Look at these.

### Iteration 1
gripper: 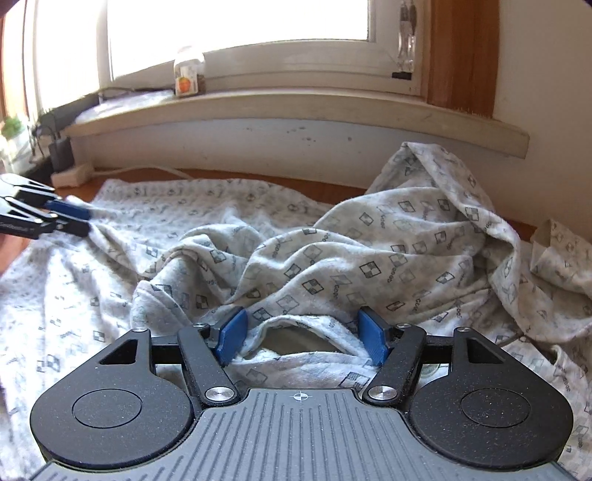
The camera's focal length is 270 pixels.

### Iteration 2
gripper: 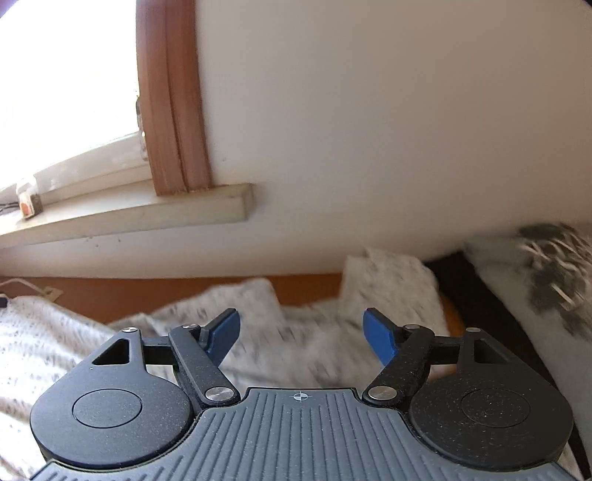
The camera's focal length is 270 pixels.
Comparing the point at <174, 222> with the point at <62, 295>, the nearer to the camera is the point at <174, 222>.
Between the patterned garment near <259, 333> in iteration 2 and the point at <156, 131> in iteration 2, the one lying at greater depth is the point at <156, 131> in iteration 2.

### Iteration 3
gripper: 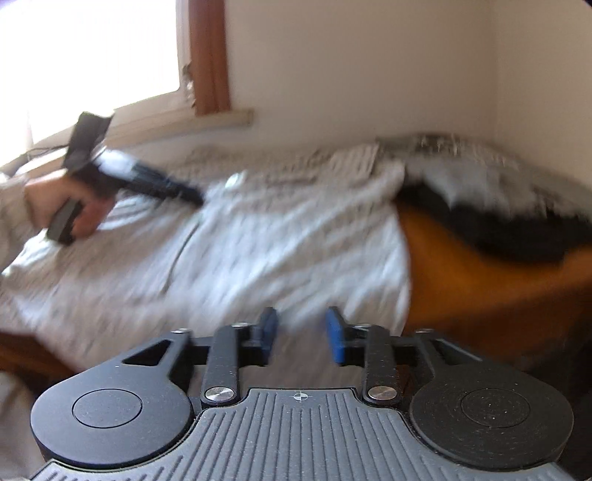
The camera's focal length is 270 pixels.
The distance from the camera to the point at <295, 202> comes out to 0.318 m.
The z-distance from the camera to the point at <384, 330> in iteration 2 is 0.096 m.
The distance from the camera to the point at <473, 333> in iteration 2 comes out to 0.078 m.
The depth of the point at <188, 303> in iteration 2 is 0.243 m.
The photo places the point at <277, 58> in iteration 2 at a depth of 0.203 m.
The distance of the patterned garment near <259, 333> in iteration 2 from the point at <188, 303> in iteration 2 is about 0.094 m.
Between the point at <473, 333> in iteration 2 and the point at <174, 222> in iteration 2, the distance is 0.250 m.
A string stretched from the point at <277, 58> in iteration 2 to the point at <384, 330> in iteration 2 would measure 0.232 m.
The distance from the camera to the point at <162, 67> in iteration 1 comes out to 0.420 m.
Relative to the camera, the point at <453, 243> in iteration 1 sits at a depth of 0.157 m.
